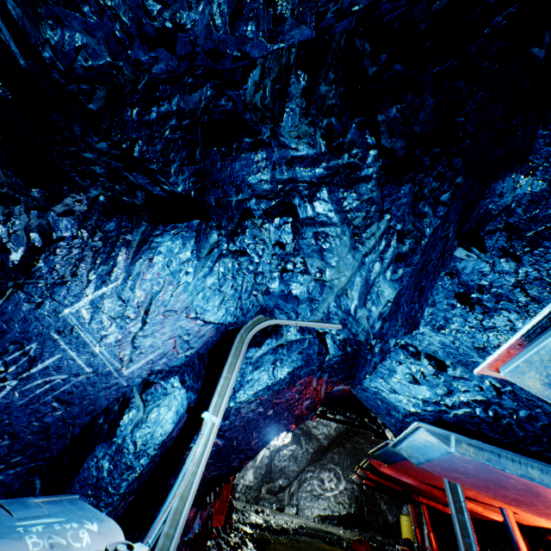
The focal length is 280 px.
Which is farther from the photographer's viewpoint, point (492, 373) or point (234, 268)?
point (234, 268)

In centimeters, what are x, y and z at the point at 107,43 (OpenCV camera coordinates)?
(-121, -167, 199)

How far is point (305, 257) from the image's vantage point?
4078 millimetres

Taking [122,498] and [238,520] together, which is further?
[238,520]

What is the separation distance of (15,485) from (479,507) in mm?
8800

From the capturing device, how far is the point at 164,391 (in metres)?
4.00

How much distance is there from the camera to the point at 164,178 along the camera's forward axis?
3.45 meters

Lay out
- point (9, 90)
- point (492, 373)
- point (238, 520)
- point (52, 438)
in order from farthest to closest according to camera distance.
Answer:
1. point (238, 520)
2. point (52, 438)
3. point (9, 90)
4. point (492, 373)

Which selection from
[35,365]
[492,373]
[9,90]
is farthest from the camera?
[35,365]

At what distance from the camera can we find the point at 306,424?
738 inches

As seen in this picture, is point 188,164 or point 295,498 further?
point 295,498

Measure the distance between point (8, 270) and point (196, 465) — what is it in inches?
123

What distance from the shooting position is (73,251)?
287 cm

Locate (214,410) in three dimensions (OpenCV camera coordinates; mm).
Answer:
(-889, 1973, 4035)

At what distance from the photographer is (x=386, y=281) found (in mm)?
3502

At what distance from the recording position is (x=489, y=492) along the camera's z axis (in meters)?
3.64

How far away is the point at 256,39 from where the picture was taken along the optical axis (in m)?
1.80

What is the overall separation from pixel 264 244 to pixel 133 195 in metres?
1.70

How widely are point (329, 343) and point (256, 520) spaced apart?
11278 mm

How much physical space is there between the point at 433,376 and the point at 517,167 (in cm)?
221

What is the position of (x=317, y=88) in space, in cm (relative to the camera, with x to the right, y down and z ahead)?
(42, -187, 274)

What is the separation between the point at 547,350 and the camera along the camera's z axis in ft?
4.46

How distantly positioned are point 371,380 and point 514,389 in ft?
5.12
